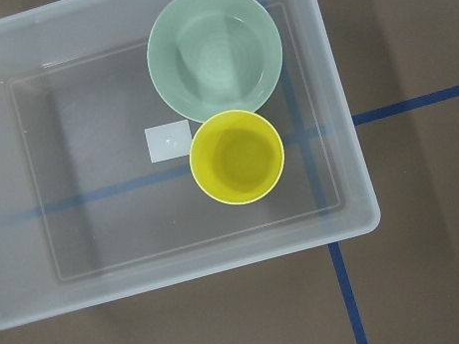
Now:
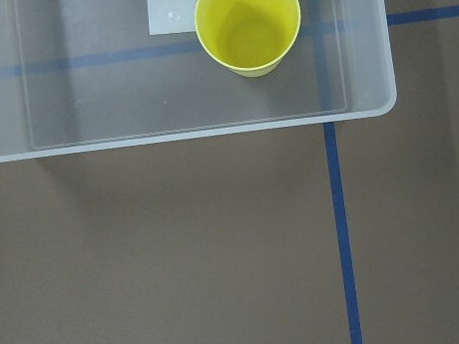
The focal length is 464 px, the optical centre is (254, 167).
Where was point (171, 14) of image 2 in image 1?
[168, 141]
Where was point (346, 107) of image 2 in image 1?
[340, 204]
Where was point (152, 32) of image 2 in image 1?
[154, 160]
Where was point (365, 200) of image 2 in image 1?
[371, 286]
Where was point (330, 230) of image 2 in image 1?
[343, 319]
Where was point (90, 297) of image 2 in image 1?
out of view
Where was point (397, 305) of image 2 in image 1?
out of view
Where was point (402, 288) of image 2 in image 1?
out of view
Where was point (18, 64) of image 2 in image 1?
[38, 206]
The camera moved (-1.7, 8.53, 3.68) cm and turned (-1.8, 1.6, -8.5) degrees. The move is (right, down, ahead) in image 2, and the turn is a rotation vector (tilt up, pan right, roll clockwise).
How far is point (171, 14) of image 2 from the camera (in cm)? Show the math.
In image 1: (168, 141)
Lens distortion: small
Corrected for the turn = (168, 141) rotated by (1.8, -1.6, 8.5) degrees = (160, 113)
Disparity in y = 113 - 14 = 99 px
Pixels from centre = 113 - 167 = -54 px
Depth = (focal length * move down - pixels from centre * move ahead) / disparity = (464 * 8.53 - (-54) * 3.68) / 99 = (3957.92 - (-198.72)) / 99 = 4156.64 / 99 = 42.0 cm
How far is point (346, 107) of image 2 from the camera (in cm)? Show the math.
In image 1: (340, 204)
Lens distortion: small
Corrected for the turn = (340, 204) rotated by (1.8, -1.6, 8.5) degrees = (321, 201)
Disparity in y = 201 - 107 = 94 px
Pixels from centre = 201 - 167 = 34 px
Depth = (focal length * move down - pixels from centre * move ahead) / disparity = (464 * 8.53 - 34 * 3.68) / 94 = (3957.92 - 125.12) / 94 = 3832.8 / 94 = 40.8 cm
